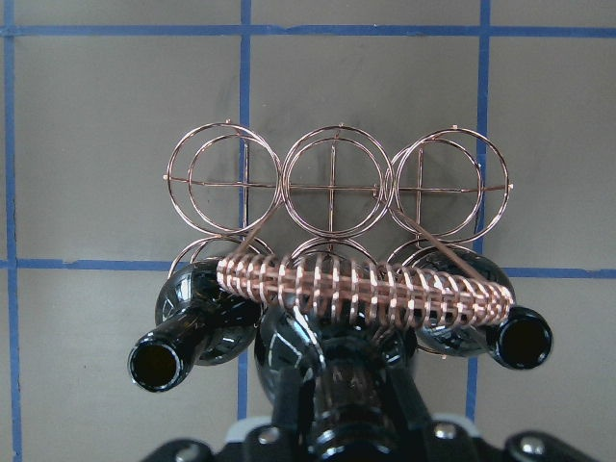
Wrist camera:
- the coiled handle @ 365,290 observed depth: 0.138 meters
- pixel 148,79 camera depth: 0.449 meters
- depth at pixel 15,265: 0.465 meters
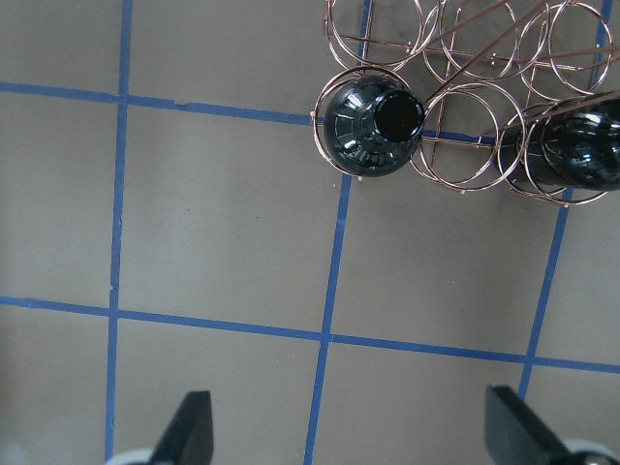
- the basket @ 464,57 observed depth: 0.459 meters
- pixel 182,126 camera depth: 0.474 meters
- depth at pixel 597,163: 0.313 meters
